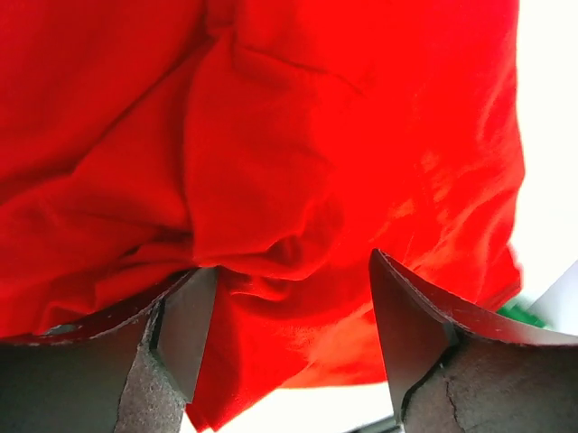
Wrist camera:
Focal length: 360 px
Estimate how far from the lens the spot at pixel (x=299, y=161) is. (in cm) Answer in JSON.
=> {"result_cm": 13.2}
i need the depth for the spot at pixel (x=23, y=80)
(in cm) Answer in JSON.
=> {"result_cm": 9.1}
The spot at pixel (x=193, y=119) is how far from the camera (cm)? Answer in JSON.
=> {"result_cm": 11.3}
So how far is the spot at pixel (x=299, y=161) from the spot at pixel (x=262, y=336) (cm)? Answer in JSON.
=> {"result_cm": 8.4}
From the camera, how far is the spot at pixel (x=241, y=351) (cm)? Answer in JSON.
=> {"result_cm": 15.8}
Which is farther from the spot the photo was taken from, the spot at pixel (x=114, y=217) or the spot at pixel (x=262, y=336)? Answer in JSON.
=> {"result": "spot at pixel (x=262, y=336)"}
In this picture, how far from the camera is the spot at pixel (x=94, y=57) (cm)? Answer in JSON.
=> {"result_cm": 9.3}
